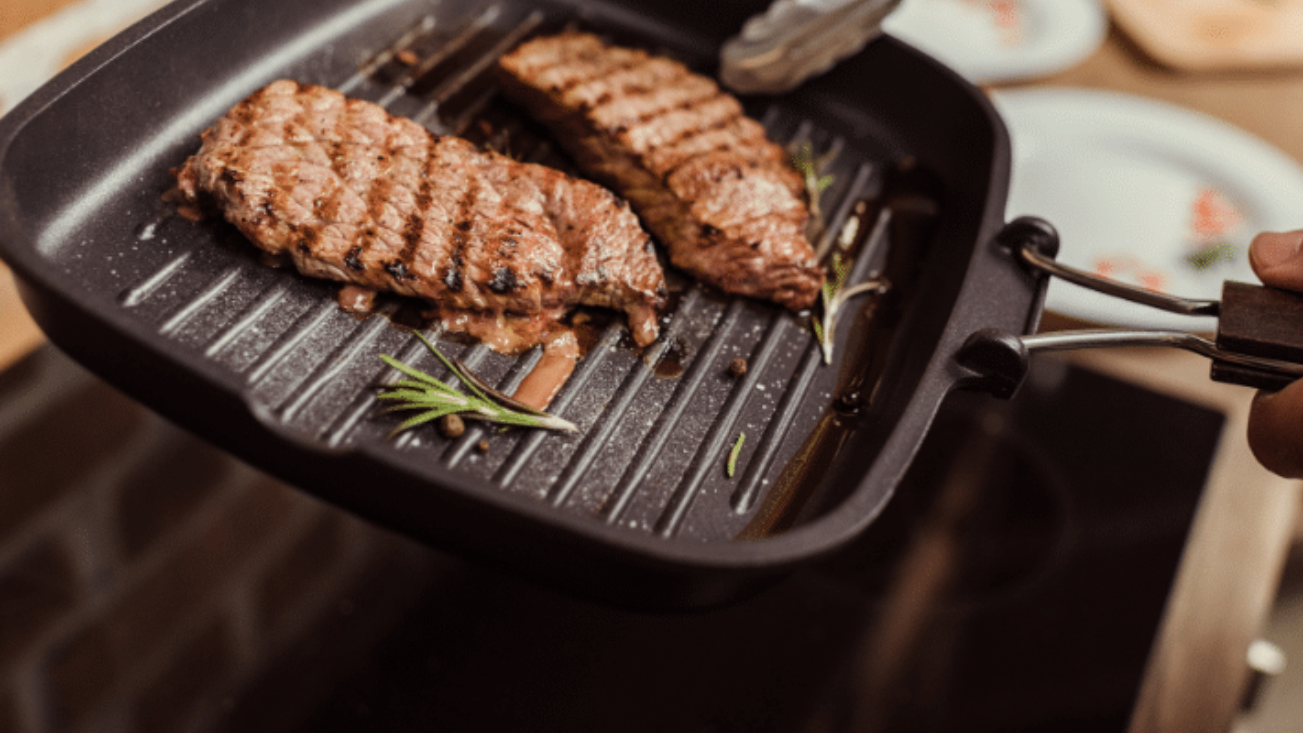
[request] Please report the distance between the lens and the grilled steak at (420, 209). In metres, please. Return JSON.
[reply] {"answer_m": 0.682}
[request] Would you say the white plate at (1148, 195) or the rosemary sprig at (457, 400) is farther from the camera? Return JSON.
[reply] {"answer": "white plate"}
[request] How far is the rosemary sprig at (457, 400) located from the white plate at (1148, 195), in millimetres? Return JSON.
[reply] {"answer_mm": 430}
